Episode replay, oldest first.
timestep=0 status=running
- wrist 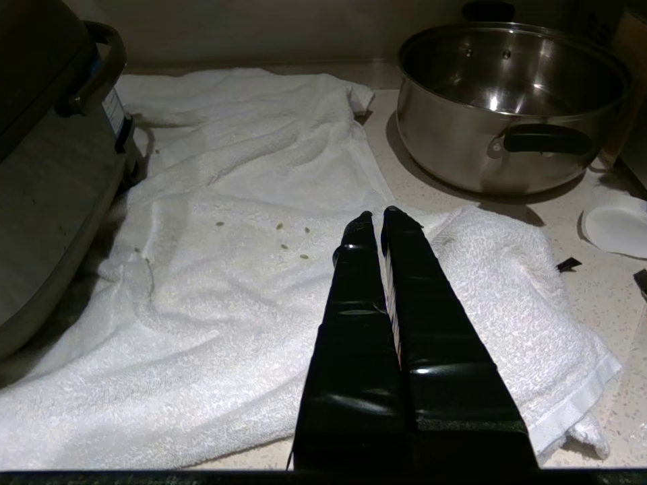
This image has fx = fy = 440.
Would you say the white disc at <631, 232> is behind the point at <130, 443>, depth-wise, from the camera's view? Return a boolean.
true
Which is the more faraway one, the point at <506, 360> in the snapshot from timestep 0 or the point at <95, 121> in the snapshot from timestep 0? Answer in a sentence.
My answer is the point at <95, 121> in the snapshot from timestep 0.
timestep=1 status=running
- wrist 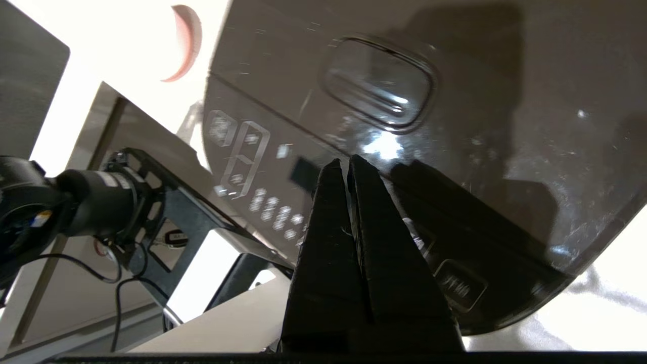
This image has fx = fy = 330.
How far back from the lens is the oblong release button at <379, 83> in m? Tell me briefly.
Depth: 0.170 m.
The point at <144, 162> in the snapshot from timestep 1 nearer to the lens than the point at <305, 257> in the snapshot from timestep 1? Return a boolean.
false
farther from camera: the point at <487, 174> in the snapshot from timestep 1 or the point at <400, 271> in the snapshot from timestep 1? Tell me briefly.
It's the point at <487, 174> in the snapshot from timestep 1.
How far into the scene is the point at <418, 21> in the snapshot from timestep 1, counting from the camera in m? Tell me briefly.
Approximately 0.160 m.
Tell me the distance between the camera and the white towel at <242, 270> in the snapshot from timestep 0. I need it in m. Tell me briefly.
0.404 m or so.
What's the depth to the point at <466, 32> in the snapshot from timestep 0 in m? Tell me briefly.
0.552 m, roughly.
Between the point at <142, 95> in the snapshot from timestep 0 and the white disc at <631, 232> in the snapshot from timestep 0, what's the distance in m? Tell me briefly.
Around 0.647 m, point to point.
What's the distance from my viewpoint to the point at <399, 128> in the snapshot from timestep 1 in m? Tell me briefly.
Its depth is about 0.167 m.
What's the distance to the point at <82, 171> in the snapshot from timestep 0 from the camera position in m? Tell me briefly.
Estimated at 0.378 m.
